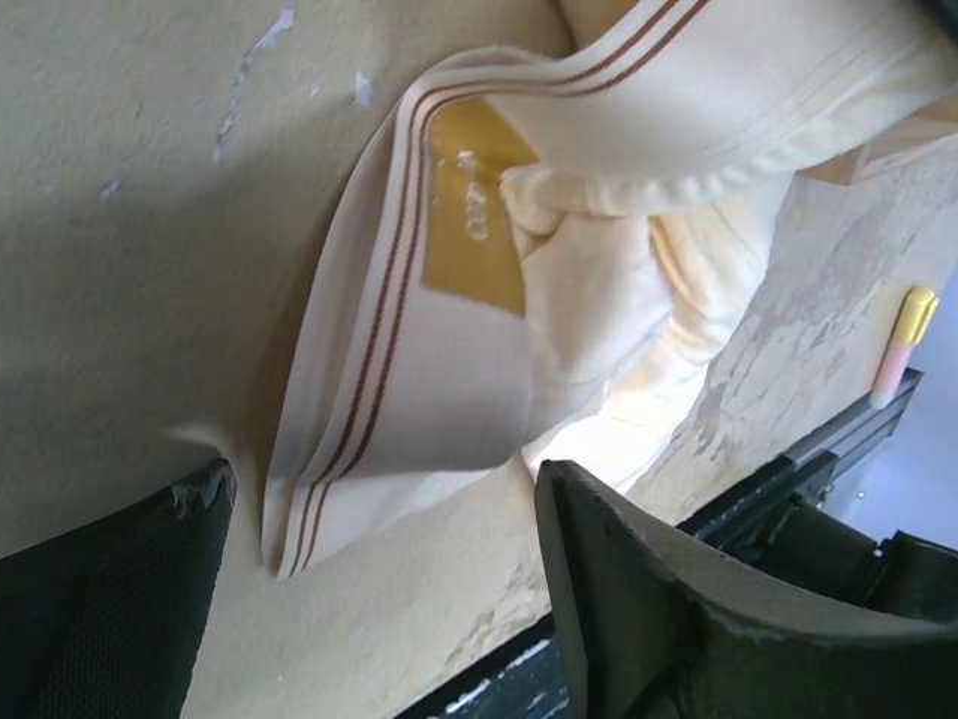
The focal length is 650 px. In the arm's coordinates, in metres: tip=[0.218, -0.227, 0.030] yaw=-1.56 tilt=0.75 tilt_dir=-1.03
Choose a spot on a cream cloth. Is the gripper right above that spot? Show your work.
Cream cloth: pixel (545, 258)
Spot straight below the gripper: (335, 424)
Offset right in the picture: about 0.044 m
Offset up in the picture: about 0.044 m
Picture right, in the arm's axes = (cos(yaw), sin(yaw)) = (cos(-1.56), sin(-1.56)) = (0.011, -1.000)
Picture up, in the arm's axes = (-sin(yaw), cos(yaw)) = (1.000, 0.011)
Move = offset right * picture right + offset up * picture up = 0.044 * (0.011, -1.000) + 0.044 * (1.000, 0.011) = (0.044, -0.044) m
Goal = tip + move = (0.218, -0.227) + (0.044, -0.044) = (0.262, -0.271) m
Length of the move = sqrt(0.044^2 + (-0.044)^2) = 0.062 m
Lined up (within 0.02 m)? 0.062 >= 0.02, so no
